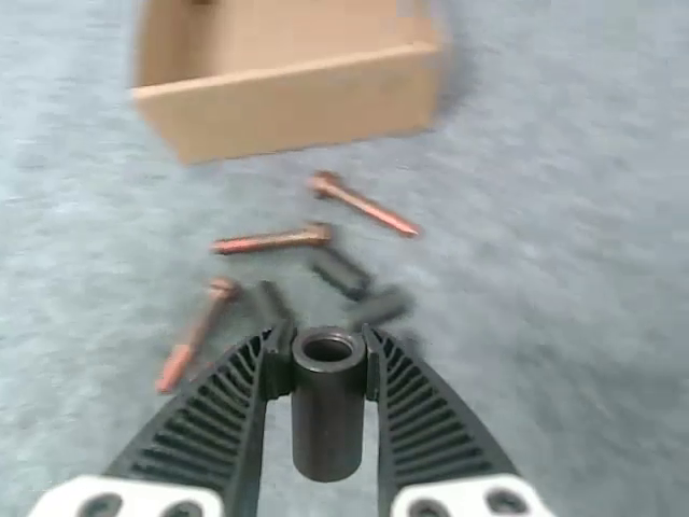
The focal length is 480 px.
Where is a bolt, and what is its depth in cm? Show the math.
Location: (326, 183)
Edge pixels: (311, 178), (416, 225)
Apparent span = √((416 − 311)² + (225 − 178)²) = 115 px
Actual span ≈ 7.4 cm
Distance = focal length × actual span / apparent span = 480 × 7.4 / 115 = 30.9 cm
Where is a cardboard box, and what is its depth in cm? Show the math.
Location: (240, 78)
Edge pixels: (137, 81), (438, 81)
Apparent span = 438 − 137 = 301 px
Actual span ≈ 19.5 cm
Distance = focal length × actual span / apparent span = 480 × 19.5 / 301 = 31.1 cm
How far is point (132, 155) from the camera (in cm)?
36.4
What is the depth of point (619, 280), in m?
0.272
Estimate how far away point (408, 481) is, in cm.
8.1
